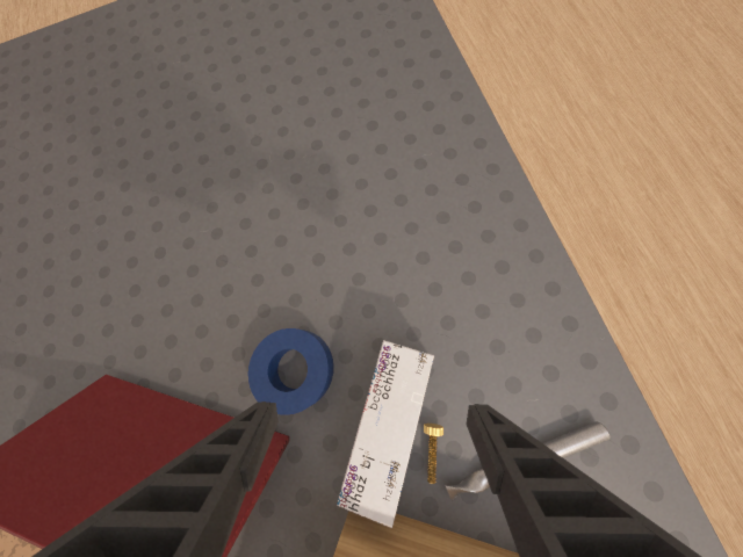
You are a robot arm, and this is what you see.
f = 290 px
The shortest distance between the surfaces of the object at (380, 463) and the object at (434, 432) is 0.3 inches.
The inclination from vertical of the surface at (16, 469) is 39°.
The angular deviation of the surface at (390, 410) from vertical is 90°.
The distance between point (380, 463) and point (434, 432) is 1.9 inches.
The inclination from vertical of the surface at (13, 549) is 90°.
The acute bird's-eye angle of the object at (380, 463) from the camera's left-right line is 73°.
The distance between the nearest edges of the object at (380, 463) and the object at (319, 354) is 1.4 inches.
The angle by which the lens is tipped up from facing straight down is 15°.
